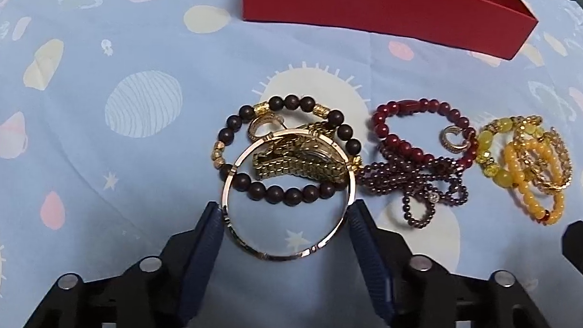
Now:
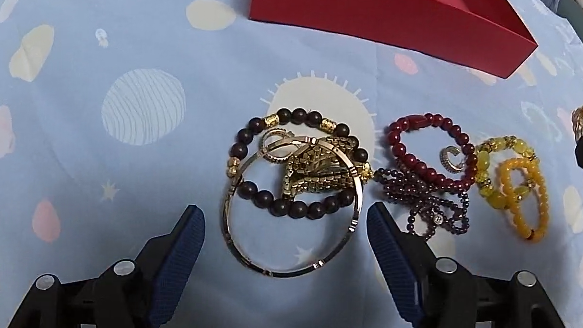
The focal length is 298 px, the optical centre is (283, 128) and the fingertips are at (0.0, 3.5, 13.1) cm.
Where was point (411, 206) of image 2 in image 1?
[403, 189]
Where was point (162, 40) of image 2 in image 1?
[161, 45]
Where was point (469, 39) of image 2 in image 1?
[468, 23]
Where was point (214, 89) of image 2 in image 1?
[208, 84]
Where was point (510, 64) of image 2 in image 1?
[513, 44]
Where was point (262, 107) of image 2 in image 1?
[254, 98]
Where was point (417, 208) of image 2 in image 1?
[410, 190]
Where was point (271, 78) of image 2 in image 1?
[263, 71]
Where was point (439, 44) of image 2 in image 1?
[437, 29]
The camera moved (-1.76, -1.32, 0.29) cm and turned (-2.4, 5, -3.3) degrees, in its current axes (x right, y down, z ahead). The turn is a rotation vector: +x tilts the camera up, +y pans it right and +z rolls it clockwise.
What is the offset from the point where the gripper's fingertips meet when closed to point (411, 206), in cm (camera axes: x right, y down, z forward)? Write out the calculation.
Match in image 1: (403, 189)
Lens distortion: significant, but it mostly cancels in the depth
Corrected for the turn = (403, 189) rotated by (2.4, -5, 3.3) degrees = (370, 180)
Shift in x = 370 - 411 = -41 px
Pixels from centre = 370 - 283 = 87 px
Depth = (focal length × move right - pixels from centre × move ahead) / shift = (298 × (-1.76) - 87 × 0.29) / (-41) = (-524.48 - 25.23) / (-41) = -549.71 / (-41) = 13.4 cm
Right of the camera ≈ 6.3 cm
Down from the camera ≈ 3.8 cm
From the fingertips = (right, down, depth) - fingertips = (6.3, 3.8, 13.4) - (0.0, 3.5, 13.1) = (6.3, 0.3, 0.3) cm
Would the fingertips close on that exact spot? no
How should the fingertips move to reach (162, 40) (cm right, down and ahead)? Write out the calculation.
Match in image 1: (161, 45)
Lens distortion: significant, but it mostly cancels in the depth
Corrected for the turn = (161, 45) rotated by (2.4, -5, 3.3) degrees = (133, 20)
Shift in x = 133 - 162 = -29 px
Pixels from centre = 133 - 283 = -150 px
Depth = (focal length × move right - pixels from centre × move ahead) / shift = (298 × (-1.76) - (-150) × 0.29) / (-29) = (-524.48 - (-43.5)) / (-29) = -480.98 / (-29) = 16.6 cm
Right of the camera ≈ -7.4 cm
Down from the camera ≈ -5.4 cm
From the fingertips = (right, down, depth) - fingertips = (-7.4, -5.4, 16.6) - (0.0, 3.5, 13.1) = (-7.4, -8.9, 3.5) cm
Would the fingertips close on that exact spot? no
